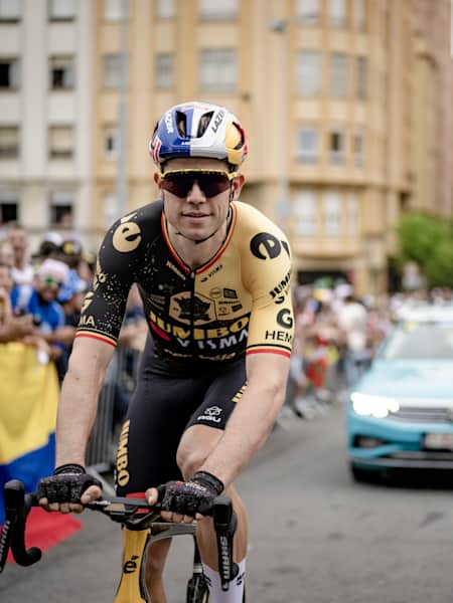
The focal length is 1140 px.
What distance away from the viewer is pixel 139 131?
5159cm

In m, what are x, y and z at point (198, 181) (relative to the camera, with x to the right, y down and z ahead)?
(-0.09, -0.40, 3.82)

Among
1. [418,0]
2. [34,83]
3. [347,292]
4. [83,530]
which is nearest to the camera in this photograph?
[83,530]

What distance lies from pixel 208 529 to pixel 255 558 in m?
3.11

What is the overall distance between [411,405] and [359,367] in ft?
37.4

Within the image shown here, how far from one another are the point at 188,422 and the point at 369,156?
53.4m

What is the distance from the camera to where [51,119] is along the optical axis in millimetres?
51594

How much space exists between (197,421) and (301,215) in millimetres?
50637

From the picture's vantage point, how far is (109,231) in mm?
4277

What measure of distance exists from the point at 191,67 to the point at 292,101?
5.11 metres

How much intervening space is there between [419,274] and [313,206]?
909 cm

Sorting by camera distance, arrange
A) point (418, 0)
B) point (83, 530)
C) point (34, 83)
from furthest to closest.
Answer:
point (418, 0) > point (34, 83) > point (83, 530)

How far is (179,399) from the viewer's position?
4.45 metres

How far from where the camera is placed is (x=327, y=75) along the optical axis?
54219 mm

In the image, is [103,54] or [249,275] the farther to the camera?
[103,54]

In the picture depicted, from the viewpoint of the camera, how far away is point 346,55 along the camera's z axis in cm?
5462

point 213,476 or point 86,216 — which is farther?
point 86,216

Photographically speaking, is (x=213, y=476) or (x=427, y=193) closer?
(x=213, y=476)

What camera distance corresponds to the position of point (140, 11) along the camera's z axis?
51.1 meters

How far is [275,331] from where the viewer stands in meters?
3.99

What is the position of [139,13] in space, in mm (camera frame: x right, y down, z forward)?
(-3905, -12935, 51219)

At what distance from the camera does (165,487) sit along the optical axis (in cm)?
327

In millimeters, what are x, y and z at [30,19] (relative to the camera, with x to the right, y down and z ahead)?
(-8669, -12502, 50562)
